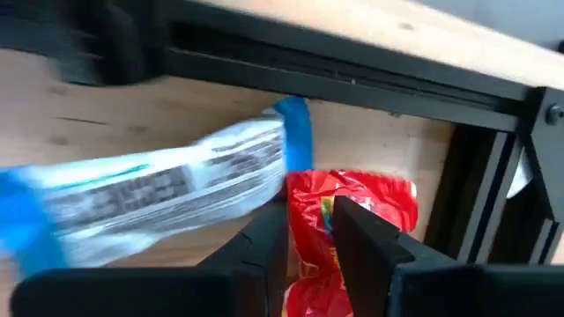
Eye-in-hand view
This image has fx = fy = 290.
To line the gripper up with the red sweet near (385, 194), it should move 2.8 centimeters right and 0.3 centimeters up.
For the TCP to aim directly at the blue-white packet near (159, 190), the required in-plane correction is 4.7 centimeters left and 1.9 centimeters up.
